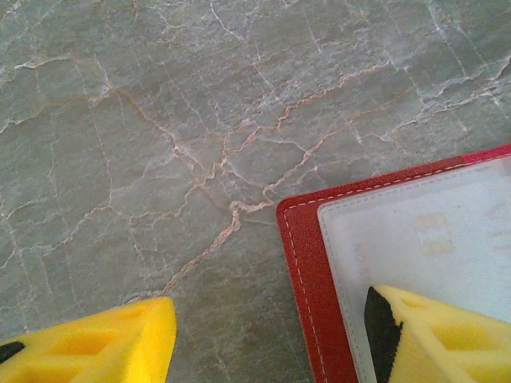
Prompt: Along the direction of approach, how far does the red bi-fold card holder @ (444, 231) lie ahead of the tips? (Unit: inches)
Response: 0.5

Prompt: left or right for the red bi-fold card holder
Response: right

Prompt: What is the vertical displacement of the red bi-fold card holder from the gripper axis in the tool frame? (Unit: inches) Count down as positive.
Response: -0.7

